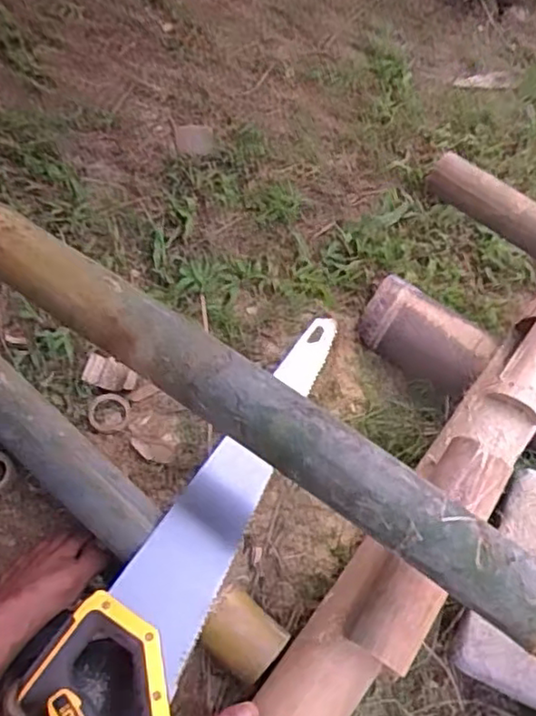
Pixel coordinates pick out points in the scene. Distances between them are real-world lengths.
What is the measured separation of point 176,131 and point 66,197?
22.8 centimetres

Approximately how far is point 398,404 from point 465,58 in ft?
2.62

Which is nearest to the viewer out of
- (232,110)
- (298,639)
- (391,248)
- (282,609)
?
(298,639)

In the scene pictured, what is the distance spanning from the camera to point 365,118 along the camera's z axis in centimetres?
113.9

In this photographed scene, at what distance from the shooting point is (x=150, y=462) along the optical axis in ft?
2.70

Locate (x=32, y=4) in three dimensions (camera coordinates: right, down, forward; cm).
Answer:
(-41.7, -62.5, 119.9)

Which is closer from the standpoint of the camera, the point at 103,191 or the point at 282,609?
the point at 282,609

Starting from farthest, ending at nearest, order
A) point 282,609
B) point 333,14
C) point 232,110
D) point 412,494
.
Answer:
point 333,14 > point 232,110 > point 282,609 > point 412,494

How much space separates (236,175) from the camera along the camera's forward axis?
3.452 ft

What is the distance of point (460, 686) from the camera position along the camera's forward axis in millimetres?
719

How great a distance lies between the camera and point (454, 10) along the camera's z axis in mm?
1372

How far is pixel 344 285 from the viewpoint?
0.97m

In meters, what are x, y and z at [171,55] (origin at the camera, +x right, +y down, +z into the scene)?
(-0.168, -0.529, 1.179)

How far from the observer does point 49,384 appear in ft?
2.85

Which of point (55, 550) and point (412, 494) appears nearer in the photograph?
point (412, 494)

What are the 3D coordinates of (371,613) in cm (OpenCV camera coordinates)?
(9.7, 24.0, 59.7)

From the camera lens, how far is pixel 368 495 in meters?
0.52

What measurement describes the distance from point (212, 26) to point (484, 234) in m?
0.65

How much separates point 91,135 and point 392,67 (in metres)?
0.55

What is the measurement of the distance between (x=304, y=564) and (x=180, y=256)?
48.7 centimetres

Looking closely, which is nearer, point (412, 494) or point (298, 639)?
point (412, 494)

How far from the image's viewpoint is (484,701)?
71.8 cm

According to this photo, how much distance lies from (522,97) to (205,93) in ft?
1.90
